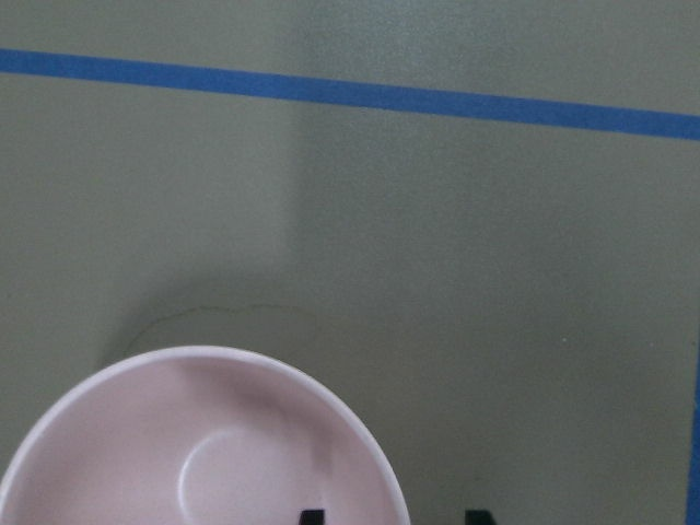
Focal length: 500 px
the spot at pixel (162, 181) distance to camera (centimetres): 20.7
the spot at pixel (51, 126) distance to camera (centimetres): 20.9
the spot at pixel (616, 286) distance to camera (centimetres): 20.1
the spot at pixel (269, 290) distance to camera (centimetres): 20.4
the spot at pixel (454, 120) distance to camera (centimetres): 20.5
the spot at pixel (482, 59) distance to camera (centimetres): 20.7
